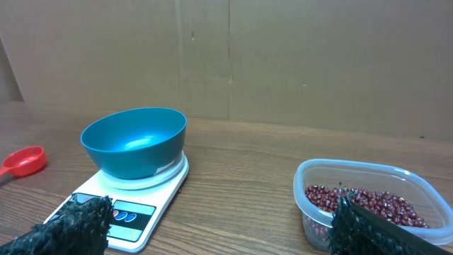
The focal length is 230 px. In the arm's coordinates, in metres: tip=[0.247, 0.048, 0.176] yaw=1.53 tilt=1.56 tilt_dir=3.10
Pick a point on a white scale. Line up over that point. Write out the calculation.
White scale: at (142, 197)
Where the gripper would land: below the picture
Offset right in the picture ≈ -0.126 m
Offset up in the picture ≈ 0.192 m
Picture right, in the arm's axes = (cos(yaw), sin(yaw)) = (cos(1.53), sin(1.53)) = (0.041, 0.999)
Picture up, in the arm's axes = (-sin(yaw), cos(yaw)) = (-0.999, 0.041)
Move = offset right · picture right + offset up · picture up = -0.126 · (0.041, 0.999) + 0.192 · (-0.999, 0.041) = (-0.197, -0.118) m
Target = tip + move = (0.247, 0.048) + (-0.197, -0.118) = (0.050, -0.070) m
Length of the move = √((-0.197)² + (-0.118)²) = 0.230 m
Lined up already (within 0.02 m)? 0.230 ≥ 0.02, so no
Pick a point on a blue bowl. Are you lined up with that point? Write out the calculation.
Blue bowl: at (132, 141)
Where the gripper would land: below the picture
Offset right in the picture ≈ -0.185 m
Offset up in the picture ≈ 0.323 m
Picture right, in the arm's axes = (cos(yaw), sin(yaw)) = (cos(1.53), sin(1.53)) = (0.041, 0.999)
Picture up, in the arm's axes = (-sin(yaw), cos(yaw)) = (-0.999, 0.041)
Move = offset right · picture right + offset up · picture up = -0.185 · (0.041, 0.999) + 0.323 · (-0.999, 0.041) = (-0.330, -0.172) m
Target = tip + move = (0.247, 0.048) + (-0.330, -0.172) = (-0.083, -0.124) m
Length of the move = √((-0.330)² + (-0.172)²) = 0.372 m
Lined up (within 0.02 m)? 0.372 ≥ 0.02, so no
